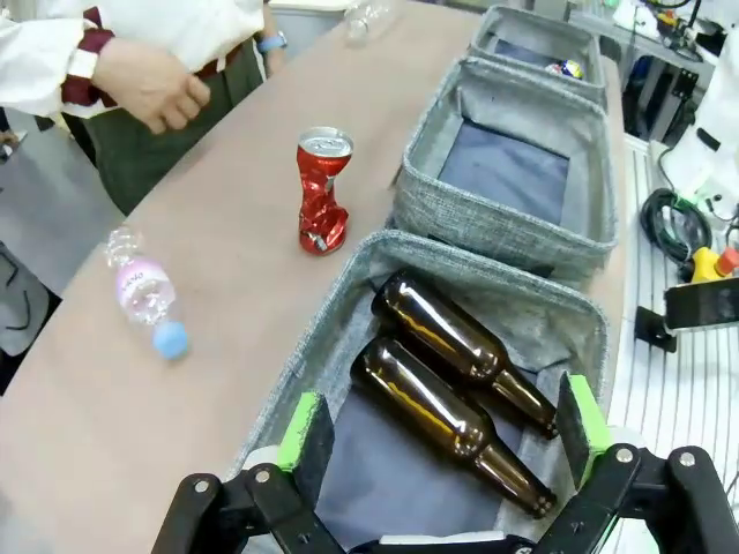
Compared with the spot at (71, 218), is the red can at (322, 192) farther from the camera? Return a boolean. false
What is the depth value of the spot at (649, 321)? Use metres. The camera is 0.546 metres from the spot at (649, 321).
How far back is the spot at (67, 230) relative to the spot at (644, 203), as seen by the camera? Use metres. I'd say 0.891 metres.
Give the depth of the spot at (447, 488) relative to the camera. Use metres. It's about 0.306 metres away.
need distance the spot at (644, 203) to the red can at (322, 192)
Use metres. Roughly 0.628 metres in a straight line.
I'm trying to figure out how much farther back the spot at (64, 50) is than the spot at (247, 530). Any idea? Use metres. That's about 0.232 metres.
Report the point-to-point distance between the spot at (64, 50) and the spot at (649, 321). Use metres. Estimated: 0.873 metres.
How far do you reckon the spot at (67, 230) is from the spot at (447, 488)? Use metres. Approximately 1.953 metres.
